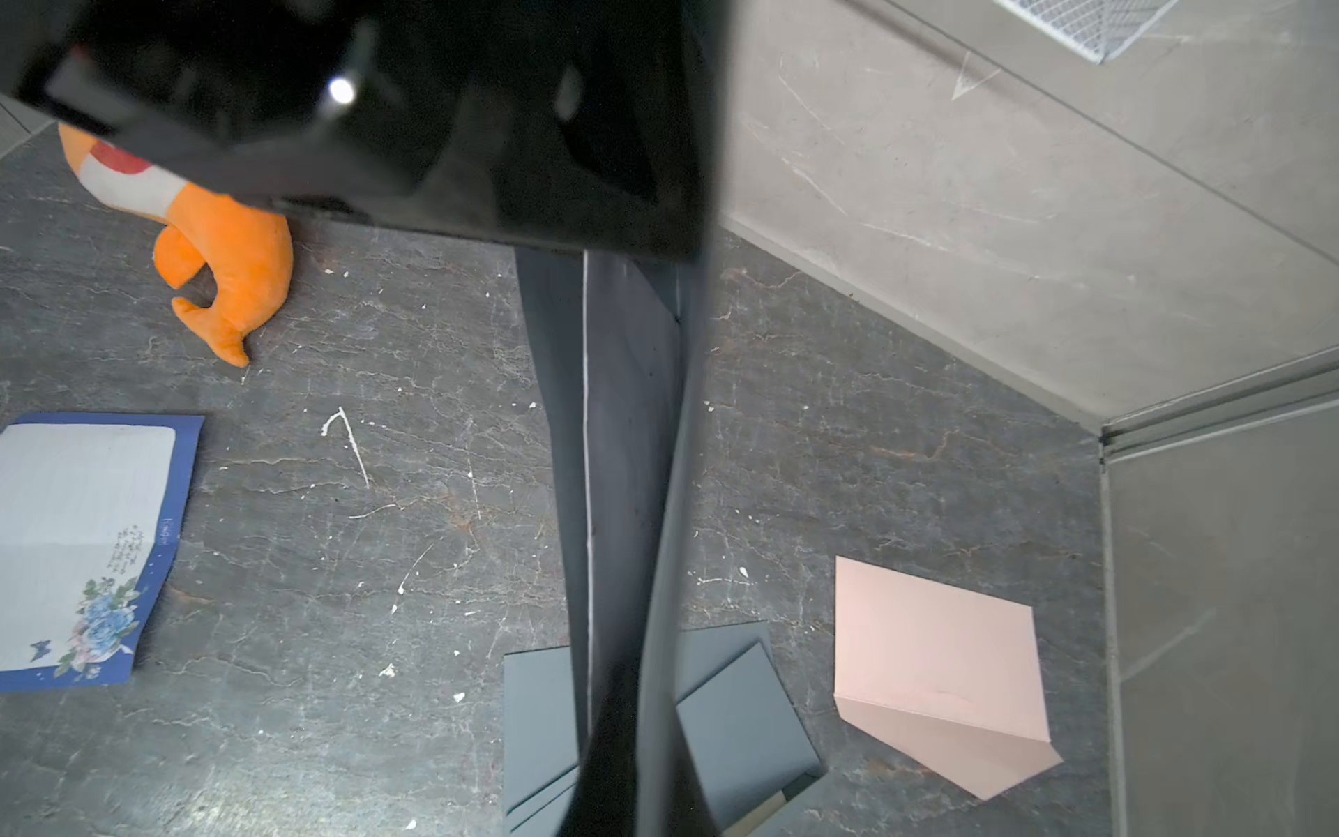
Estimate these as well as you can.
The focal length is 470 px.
<question>To crop away whatever lies beyond the pink envelope, on the side opposite the orange plush toy, which edge of the image would you trim, right or left?
(A) right (B) left</question>
<answer>A</answer>
<question>Would sliding the pink envelope a little rightward in the image bring it nearer to the orange plush toy?
(A) yes (B) no</question>
<answer>B</answer>
<question>If the photo were a map with north at the top, would the orange plush toy be north of the pink envelope?
(A) no (B) yes</question>
<answer>B</answer>
